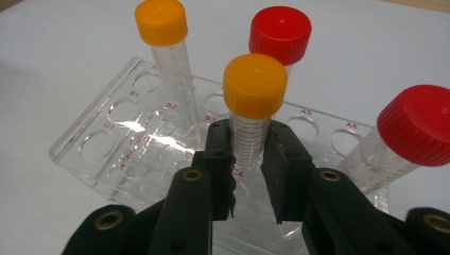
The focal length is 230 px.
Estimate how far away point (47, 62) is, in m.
0.251
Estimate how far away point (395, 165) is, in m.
0.070
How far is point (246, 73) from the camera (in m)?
0.061
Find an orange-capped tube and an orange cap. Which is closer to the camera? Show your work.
Orange-capped tube: at (255, 74), depth ≈ 6.1 cm
Orange cap: at (159, 15), depth ≈ 9.1 cm
Depths: 6.1 < 9.1
Closer: orange-capped tube
